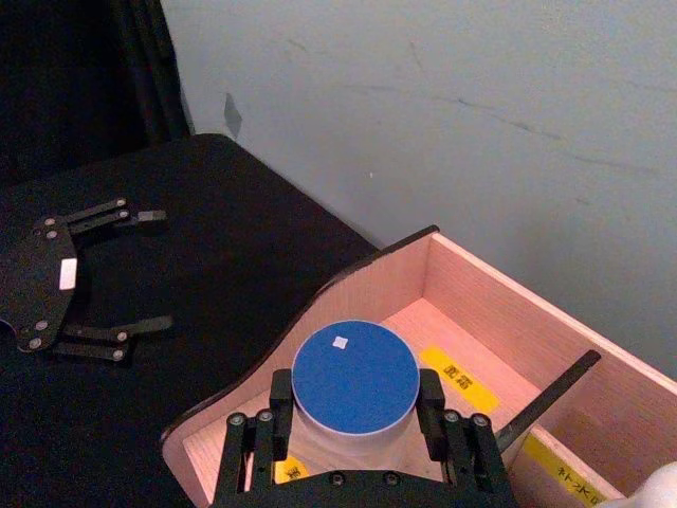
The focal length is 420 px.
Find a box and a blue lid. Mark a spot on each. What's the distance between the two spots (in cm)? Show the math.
Box: at (349, 291), depth ≈ 23.5 cm
Blue lid: at (352, 378), depth ≈ 15.2 cm
Difference across the image ≈ 2.4 cm
Depth difference = 23.5 - 15.2 = 8.3 cm
Straight-line distance = √(difference across the image² + depth difference²) = √(2.4² + 8.3²) = 8.6 cm
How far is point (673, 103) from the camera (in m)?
0.21
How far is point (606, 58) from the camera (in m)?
0.22
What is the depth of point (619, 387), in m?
0.19
